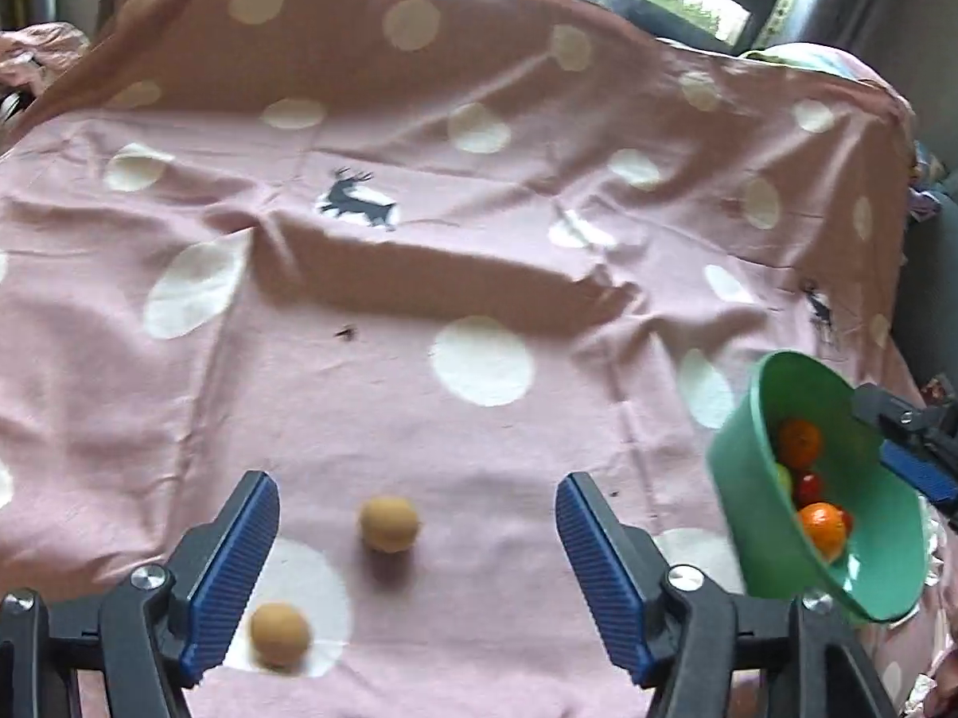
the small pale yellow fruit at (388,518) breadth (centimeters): 3
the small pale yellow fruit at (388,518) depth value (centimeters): 20
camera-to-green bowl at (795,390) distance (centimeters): 29
